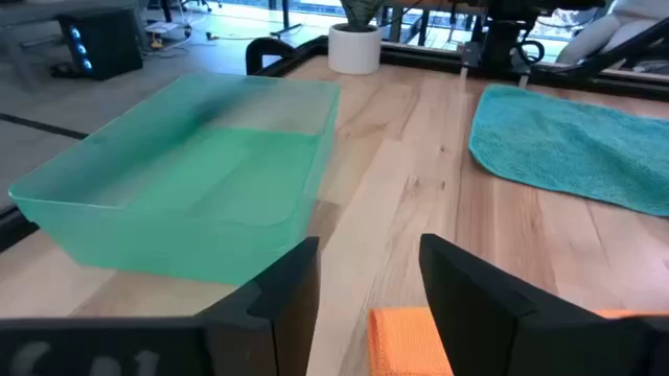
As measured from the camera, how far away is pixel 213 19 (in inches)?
161.78

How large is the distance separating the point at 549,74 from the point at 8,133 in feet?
9.753

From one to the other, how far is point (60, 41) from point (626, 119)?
158.99 inches

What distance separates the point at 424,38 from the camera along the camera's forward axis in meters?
2.787

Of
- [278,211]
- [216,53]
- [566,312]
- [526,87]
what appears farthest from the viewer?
[216,53]

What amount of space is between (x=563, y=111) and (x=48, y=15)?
11.666 ft

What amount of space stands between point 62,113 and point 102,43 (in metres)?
0.813

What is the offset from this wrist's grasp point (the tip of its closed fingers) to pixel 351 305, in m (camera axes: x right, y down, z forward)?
(-0.001, 0.058, 0.118)

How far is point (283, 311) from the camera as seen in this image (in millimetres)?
63

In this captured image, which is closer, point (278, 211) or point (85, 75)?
point (278, 211)

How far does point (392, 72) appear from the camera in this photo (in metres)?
0.646

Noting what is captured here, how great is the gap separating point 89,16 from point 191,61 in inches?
35.36

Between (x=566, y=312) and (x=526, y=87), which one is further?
(x=526, y=87)

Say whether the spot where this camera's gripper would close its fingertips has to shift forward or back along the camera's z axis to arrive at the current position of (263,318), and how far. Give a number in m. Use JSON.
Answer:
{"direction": "back", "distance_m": 0.052}

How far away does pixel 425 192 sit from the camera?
0.336m

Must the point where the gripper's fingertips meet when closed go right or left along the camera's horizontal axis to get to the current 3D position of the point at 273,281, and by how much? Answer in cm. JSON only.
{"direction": "left", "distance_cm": 2.4}

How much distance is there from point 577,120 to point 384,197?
326 mm

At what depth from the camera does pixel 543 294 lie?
6.6 cm

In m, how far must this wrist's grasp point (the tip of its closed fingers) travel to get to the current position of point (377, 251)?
0.164

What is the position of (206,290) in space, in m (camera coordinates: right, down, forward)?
(-0.090, 0.068, 0.233)

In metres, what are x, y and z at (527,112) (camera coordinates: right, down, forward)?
(0.272, -0.114, 0.481)

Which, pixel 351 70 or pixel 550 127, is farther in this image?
pixel 351 70

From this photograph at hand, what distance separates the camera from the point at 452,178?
14.13 inches

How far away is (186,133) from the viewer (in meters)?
0.393

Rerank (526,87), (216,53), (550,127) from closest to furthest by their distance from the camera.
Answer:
1. (550,127)
2. (526,87)
3. (216,53)

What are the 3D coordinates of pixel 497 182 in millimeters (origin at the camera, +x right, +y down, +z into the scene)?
(168, -10, 355)

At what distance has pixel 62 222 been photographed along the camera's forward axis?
21.5 cm
